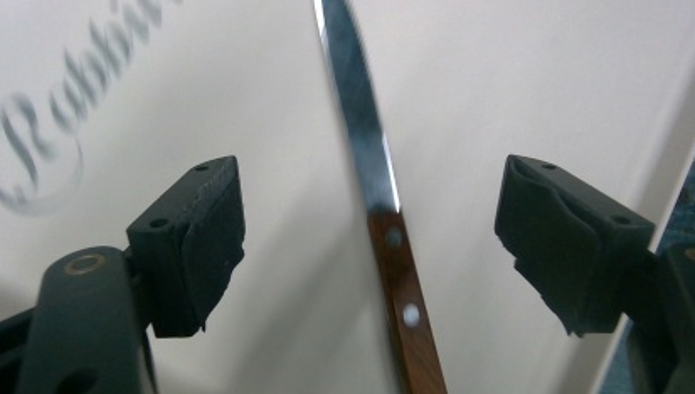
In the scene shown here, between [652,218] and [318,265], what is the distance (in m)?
0.143

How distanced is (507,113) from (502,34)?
0.036 metres

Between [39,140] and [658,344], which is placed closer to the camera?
[658,344]

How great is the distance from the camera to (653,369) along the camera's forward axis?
65 mm

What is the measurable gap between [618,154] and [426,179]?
9.2 centimetres

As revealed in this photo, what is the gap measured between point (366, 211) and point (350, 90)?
0.048m

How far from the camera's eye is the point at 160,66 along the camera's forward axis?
5.25 inches

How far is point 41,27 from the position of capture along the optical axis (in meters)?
0.128

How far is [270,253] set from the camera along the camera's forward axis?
132 mm

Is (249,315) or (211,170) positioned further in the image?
(249,315)

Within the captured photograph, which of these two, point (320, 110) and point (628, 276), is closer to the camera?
point (628, 276)

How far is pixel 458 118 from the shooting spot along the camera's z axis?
151 millimetres

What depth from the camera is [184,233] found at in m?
0.071

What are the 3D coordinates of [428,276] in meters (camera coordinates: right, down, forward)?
(0.031, 0.031, 0.140)

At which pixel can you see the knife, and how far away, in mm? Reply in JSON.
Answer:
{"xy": [394, 246], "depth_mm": 138}

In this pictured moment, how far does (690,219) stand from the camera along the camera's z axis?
0.163 meters

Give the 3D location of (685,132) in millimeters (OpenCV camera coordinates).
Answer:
(150, -29, 161)

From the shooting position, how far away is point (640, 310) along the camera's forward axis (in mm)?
70
